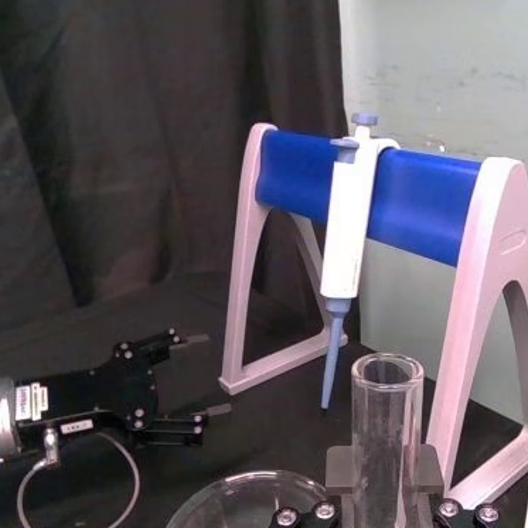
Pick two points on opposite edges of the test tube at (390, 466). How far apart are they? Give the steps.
True size ~ 1.6 cm
Edges: (354, 466), (416, 466)
Size in the image = 416 - 354 = 62 px
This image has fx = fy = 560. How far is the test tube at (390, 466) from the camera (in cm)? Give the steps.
Depth = focal length * true size / size in the image = 560 * 1.6 / 62 = 14.5 cm
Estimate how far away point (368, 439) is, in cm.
14.0
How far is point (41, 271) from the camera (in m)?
0.77
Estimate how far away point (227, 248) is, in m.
0.95
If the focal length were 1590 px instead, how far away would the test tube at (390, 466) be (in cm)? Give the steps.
Depth = focal length * true size / size in the image = 1590 * 1.6 / 62 = 41.0 cm
